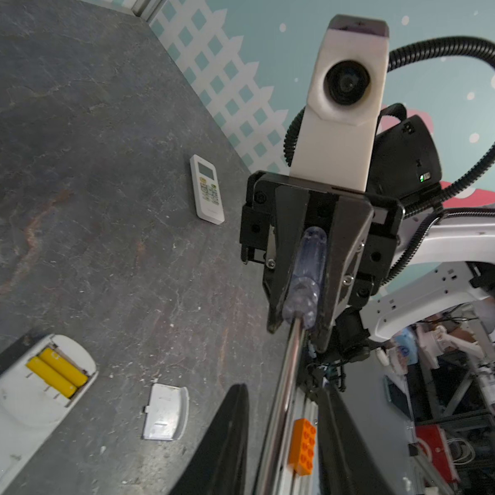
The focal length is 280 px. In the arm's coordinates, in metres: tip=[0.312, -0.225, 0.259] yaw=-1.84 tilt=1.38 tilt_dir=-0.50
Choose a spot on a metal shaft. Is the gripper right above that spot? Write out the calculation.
Metal shaft: pixel (285, 386)
Where the gripper would land: (19, 492)
Gap right in the image ≈ -0.004 m
Gap up in the image ≈ 0.002 m
Image right, in the arm's axes = (cos(yaw), sin(yaw)) = (cos(-1.84), sin(-1.84)) = (-0.266, -0.964)
Image up, in the arm's axes = (-sin(yaw), cos(yaw)) = (0.964, -0.266)
Move = gap right × image right + gap up × image up = -0.004 × (-0.266, -0.964) + 0.002 × (0.964, -0.266) = (0.003, 0.003) m
Target = tip + move = (0.312, -0.225) + (0.003, 0.003) = (0.315, -0.222) m
Length of the move = √(0.003² + 0.003²) = 0.004 m
Lined up (within 0.02 m)? 0.004 < 0.02, so yes
